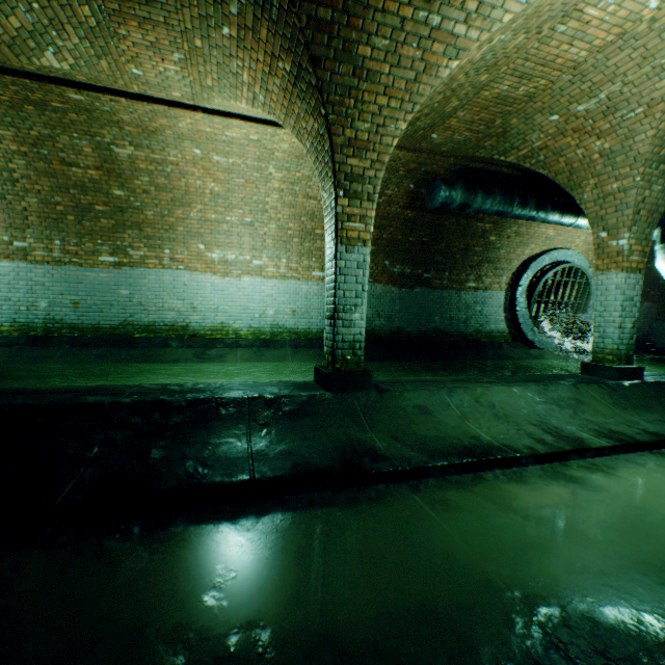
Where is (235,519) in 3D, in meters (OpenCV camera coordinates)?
(-0.67, 1.28, 2.29)

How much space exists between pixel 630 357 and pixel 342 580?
6474 mm

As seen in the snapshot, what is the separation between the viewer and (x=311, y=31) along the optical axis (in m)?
3.23

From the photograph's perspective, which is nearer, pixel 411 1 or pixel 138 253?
pixel 411 1

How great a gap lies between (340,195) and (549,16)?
2983 mm

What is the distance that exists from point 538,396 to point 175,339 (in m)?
7.61

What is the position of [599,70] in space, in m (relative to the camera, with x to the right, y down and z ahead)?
(3.54, -3.49, 4.42)

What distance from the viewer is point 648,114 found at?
4570 millimetres

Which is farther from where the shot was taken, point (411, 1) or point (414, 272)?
point (414, 272)

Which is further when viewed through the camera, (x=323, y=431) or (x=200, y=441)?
(x=323, y=431)

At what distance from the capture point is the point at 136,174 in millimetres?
7121

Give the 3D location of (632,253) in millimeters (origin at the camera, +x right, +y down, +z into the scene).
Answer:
(4962, -1316, 5504)

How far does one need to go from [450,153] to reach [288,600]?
778cm

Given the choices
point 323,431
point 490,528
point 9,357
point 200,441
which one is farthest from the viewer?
point 9,357

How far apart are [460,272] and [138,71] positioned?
901 centimetres

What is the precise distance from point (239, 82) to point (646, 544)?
21.0 ft

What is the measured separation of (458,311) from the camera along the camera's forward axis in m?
10.5

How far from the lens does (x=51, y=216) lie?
7219mm

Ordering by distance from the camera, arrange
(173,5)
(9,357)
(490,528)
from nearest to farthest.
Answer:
(490,528) → (173,5) → (9,357)

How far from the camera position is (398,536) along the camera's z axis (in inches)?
85.0

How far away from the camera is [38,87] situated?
5.11 meters

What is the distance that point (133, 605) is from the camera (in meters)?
1.60

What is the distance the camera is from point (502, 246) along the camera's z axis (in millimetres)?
10469
